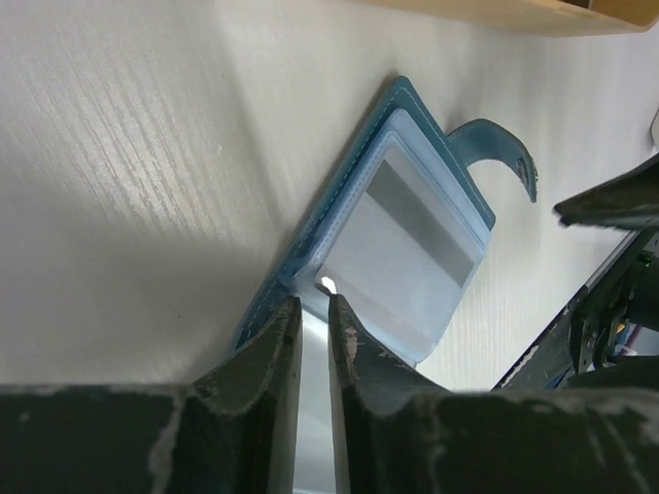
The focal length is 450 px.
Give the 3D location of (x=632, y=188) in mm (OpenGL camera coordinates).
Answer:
(90, 17, -133)

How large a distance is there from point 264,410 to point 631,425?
4.4 centimetres

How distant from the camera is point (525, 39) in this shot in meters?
0.203

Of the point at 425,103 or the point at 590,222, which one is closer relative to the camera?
the point at 590,222

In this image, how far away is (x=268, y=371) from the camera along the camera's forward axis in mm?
84

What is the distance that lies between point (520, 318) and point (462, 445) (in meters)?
0.282

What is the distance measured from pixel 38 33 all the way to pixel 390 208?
11.2 cm

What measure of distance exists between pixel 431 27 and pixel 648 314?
13.65 inches

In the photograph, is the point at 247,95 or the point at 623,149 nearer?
the point at 247,95

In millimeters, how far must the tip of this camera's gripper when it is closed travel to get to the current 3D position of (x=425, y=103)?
87

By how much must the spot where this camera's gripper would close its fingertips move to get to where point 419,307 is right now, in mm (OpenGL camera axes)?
(43, -6, -38)

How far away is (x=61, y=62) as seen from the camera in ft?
0.299

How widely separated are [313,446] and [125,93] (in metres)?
0.147

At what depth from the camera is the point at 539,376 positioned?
0.336 meters

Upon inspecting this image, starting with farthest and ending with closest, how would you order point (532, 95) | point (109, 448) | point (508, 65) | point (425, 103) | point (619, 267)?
point (619, 267), point (532, 95), point (508, 65), point (425, 103), point (109, 448)

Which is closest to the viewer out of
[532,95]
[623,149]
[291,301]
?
[291,301]

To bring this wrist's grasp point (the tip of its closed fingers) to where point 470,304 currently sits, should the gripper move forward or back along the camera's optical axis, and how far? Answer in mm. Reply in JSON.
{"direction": "forward", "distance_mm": 88}

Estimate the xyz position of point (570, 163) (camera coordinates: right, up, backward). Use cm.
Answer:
(14.6, 5.1, -27.2)

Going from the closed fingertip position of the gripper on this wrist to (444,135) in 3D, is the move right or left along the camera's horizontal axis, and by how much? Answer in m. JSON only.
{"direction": "right", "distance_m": 0.049}

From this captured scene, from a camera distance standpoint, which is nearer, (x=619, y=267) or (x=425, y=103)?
(x=425, y=103)

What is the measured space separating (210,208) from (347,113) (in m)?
0.056

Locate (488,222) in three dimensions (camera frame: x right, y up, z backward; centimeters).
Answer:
(7.6, 1.2, -21.4)

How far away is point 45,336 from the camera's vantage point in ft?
0.339

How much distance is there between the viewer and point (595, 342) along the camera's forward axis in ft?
1.230

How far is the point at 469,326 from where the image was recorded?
9.61 inches

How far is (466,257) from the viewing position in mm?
202

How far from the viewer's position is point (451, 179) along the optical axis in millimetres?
179
